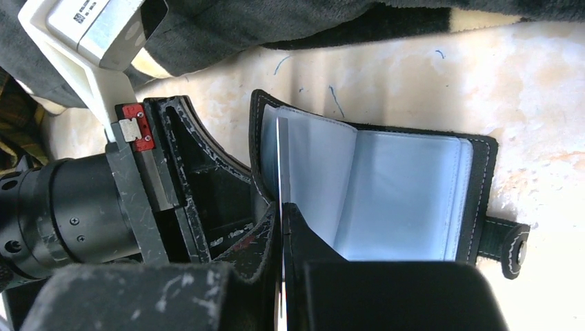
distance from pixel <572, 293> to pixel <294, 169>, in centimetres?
Approximately 14.3 centimetres
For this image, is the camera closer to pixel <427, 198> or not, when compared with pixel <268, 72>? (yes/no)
Yes
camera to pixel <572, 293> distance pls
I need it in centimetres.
Approximately 13.9 centimetres
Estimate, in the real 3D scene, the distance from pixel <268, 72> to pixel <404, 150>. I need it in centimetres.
Approximately 11.9 centimetres
